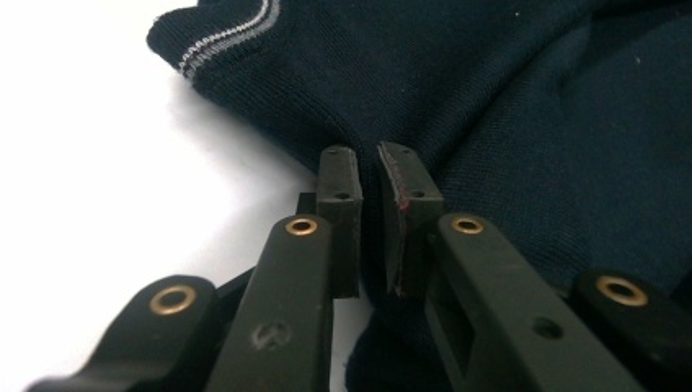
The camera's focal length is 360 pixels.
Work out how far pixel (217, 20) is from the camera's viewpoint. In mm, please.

126 millimeters

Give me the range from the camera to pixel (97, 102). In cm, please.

14.0 centimeters

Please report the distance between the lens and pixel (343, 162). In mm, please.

104 millimeters

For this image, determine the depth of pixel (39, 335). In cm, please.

10.3 centimeters

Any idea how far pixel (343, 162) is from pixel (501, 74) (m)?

0.095 meters

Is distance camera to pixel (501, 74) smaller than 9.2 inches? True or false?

True

